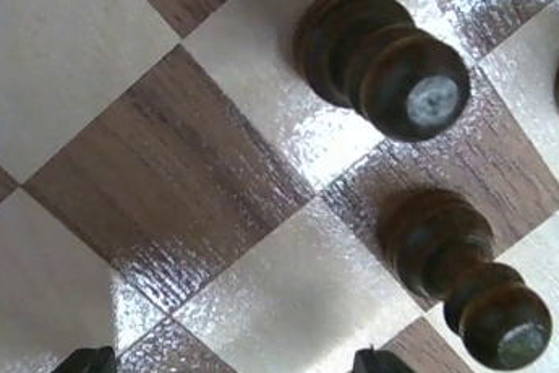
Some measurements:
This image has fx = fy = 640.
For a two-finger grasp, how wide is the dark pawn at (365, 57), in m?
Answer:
0.011 m
